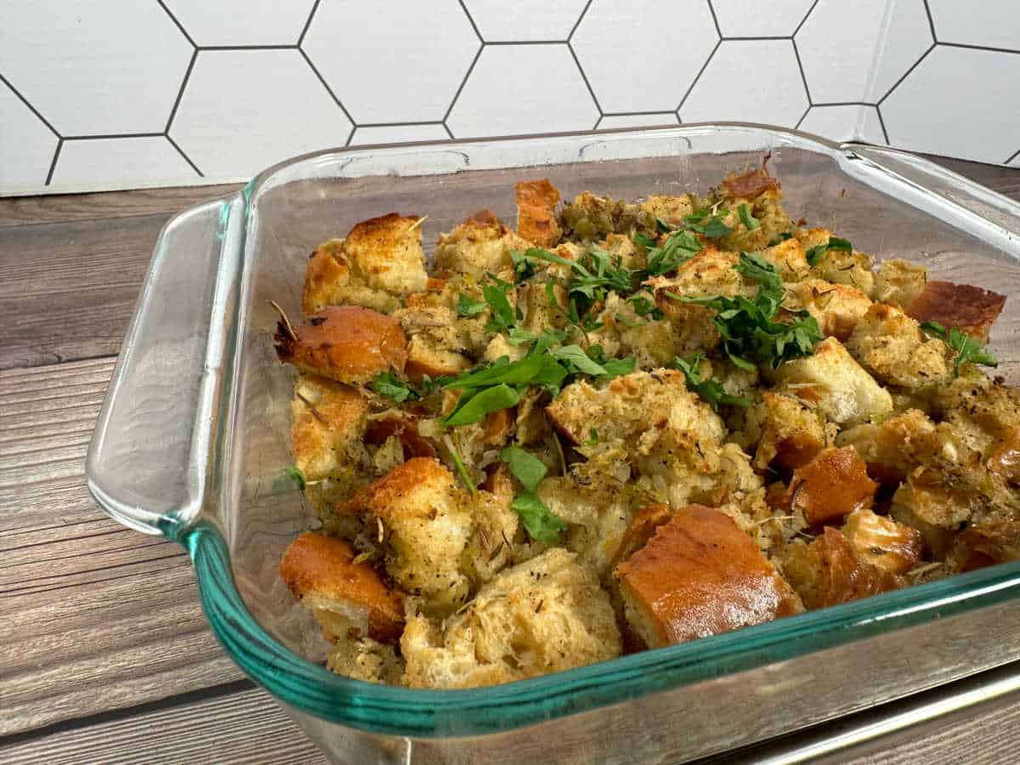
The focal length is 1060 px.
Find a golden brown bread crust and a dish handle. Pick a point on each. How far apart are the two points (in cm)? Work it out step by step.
Golden brown bread crust: pixel (702, 578), depth ≈ 22.7 cm
Dish handle: pixel (170, 377), depth ≈ 26.4 cm
Difference across the image ≈ 13.3 cm
Depth difference = 26.4 - 22.7 = 3.7 cm
Straight-line distance = sqrt(difference across the image^2 + depth difference^2) = sqrt(13.3^2 + 3.7^2) = 13.8 cm
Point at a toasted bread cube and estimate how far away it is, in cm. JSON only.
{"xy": [517, 627], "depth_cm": 23.1}
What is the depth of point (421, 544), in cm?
24.4
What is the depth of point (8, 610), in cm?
30.4
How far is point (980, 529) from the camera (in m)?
0.255
